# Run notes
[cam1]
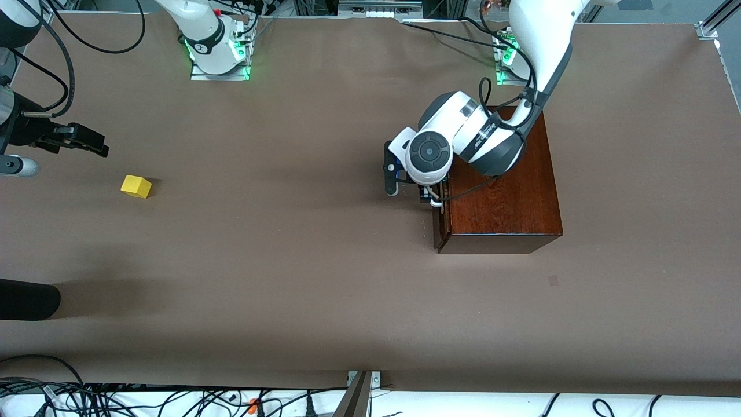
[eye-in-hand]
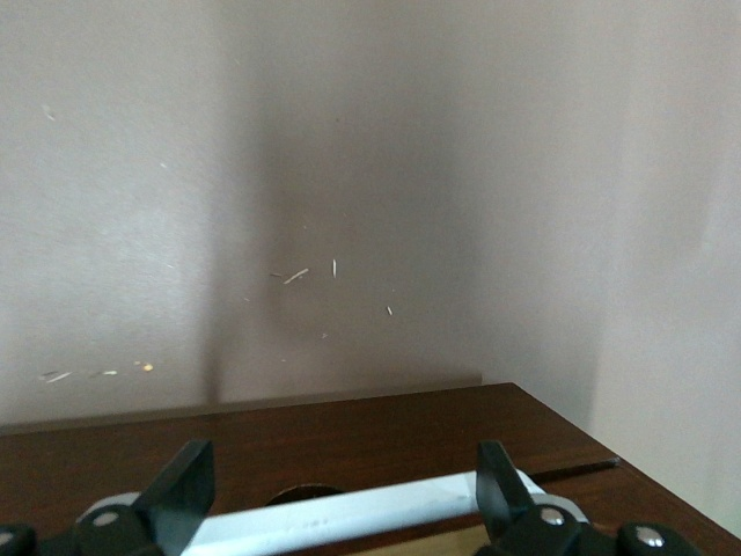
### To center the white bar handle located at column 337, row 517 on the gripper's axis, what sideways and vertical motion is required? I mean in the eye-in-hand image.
0.1 cm to the left and 1.0 cm down

